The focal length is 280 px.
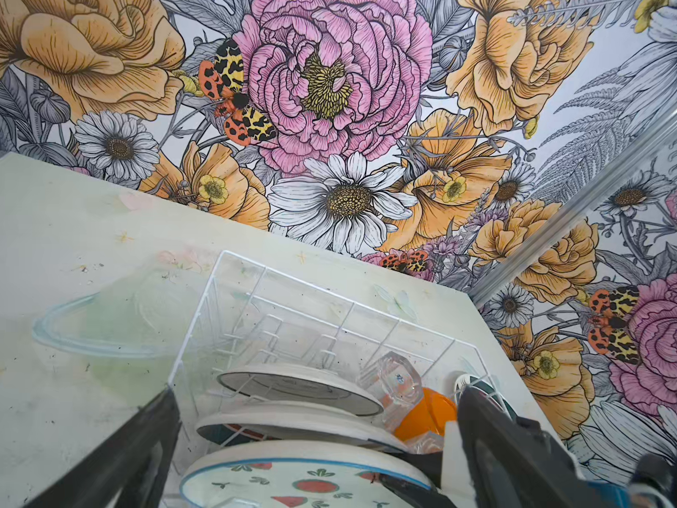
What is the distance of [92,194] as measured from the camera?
453 millimetres

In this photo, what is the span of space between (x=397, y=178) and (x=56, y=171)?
638 millimetres

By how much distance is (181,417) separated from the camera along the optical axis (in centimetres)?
31.8

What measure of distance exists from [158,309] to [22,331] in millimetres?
133

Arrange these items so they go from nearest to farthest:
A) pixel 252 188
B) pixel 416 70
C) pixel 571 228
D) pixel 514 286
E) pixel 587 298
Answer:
pixel 416 70, pixel 252 188, pixel 587 298, pixel 571 228, pixel 514 286

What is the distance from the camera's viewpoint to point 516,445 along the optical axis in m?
0.07

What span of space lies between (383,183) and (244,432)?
535mm

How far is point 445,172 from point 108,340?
0.67m

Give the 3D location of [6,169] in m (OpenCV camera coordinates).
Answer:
(-0.515, -0.123, 0.402)

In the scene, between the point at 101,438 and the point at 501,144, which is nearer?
the point at 101,438

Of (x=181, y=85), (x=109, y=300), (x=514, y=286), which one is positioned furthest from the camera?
(x=514, y=286)

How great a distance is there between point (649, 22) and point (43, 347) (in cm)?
103.7

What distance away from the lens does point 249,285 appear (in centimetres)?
50.0

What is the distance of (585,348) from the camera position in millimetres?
722

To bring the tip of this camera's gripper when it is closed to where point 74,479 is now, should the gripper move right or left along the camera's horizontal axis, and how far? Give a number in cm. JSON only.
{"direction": "left", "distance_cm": 4.9}

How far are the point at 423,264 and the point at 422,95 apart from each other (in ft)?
1.44

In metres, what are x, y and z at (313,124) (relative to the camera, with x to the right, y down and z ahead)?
(-0.048, -0.229, 0.527)

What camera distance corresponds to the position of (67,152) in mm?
467

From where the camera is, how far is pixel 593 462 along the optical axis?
0.67m

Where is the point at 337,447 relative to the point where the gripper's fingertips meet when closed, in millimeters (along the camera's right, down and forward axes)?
(6, 66, 88)

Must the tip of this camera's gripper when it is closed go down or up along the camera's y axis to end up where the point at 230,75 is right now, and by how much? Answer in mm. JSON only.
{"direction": "up", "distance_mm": 322}

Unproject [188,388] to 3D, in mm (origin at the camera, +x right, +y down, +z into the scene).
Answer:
(-183, 152, 341)

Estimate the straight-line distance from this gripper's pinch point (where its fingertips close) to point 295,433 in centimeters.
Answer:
12.3

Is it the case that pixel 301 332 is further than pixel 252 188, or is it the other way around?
pixel 252 188

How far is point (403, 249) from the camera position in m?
0.79

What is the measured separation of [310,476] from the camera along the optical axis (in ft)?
0.72
